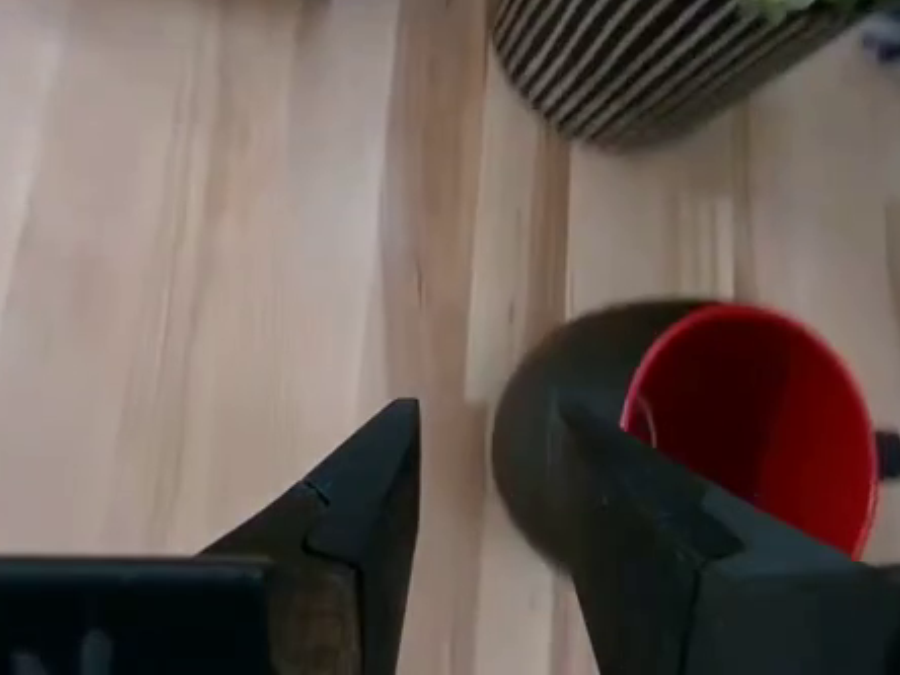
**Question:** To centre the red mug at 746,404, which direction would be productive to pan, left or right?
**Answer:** right

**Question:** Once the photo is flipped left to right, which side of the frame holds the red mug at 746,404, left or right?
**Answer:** left

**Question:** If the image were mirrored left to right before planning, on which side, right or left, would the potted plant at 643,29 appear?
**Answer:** left

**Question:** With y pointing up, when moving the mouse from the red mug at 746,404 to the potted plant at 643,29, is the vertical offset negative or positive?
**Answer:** positive

